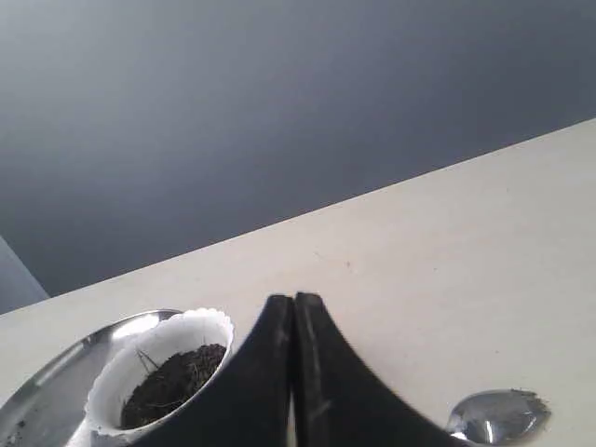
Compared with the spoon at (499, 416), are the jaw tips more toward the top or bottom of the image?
Top
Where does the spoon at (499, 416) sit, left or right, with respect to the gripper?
Right
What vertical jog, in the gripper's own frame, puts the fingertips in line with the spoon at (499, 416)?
Down by 167 millimeters
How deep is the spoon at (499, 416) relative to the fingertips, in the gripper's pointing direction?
136 millimeters
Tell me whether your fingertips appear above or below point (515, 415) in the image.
Above
